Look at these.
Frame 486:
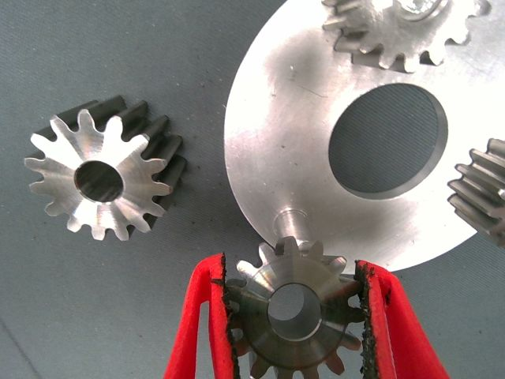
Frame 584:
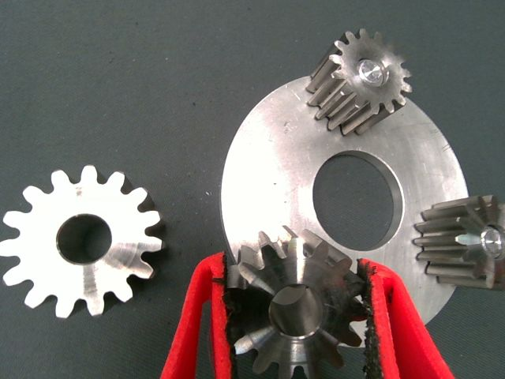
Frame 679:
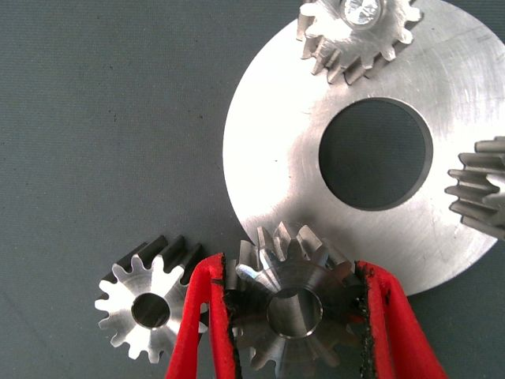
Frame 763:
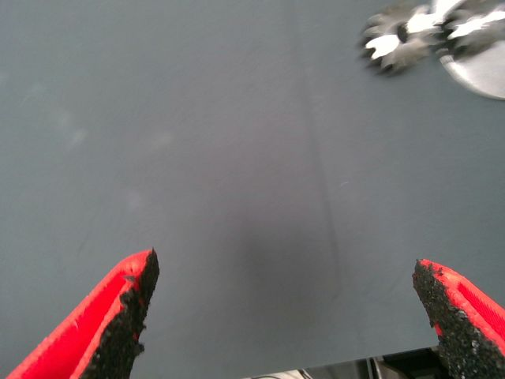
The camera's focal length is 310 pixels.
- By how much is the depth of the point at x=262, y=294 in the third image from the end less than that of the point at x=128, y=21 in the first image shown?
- 31 millimeters
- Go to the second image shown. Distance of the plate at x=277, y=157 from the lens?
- 143 millimeters
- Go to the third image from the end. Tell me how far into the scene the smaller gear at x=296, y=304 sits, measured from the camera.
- 82 millimeters
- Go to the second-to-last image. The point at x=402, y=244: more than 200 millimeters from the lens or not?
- nope
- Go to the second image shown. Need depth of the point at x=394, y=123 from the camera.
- 160 millimeters
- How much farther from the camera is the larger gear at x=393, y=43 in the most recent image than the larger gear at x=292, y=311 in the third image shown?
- 169 millimeters
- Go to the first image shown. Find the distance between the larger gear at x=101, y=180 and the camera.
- 116 millimeters
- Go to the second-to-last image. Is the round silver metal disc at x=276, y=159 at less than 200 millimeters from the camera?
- yep
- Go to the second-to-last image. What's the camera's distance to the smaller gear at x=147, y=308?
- 133 millimeters
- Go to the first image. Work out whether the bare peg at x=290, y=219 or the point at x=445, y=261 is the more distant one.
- the point at x=445, y=261
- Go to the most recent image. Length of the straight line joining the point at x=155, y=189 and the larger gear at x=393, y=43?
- 245 millimeters
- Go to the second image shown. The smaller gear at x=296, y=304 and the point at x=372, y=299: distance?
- 19 millimeters
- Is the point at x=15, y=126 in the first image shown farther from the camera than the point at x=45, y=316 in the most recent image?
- nope
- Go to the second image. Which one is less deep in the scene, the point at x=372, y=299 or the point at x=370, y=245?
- the point at x=372, y=299
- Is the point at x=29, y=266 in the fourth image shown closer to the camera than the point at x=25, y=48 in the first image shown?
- nope
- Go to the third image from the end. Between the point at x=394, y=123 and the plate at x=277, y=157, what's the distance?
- 68 millimeters
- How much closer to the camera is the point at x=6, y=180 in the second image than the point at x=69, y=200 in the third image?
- 27 millimeters
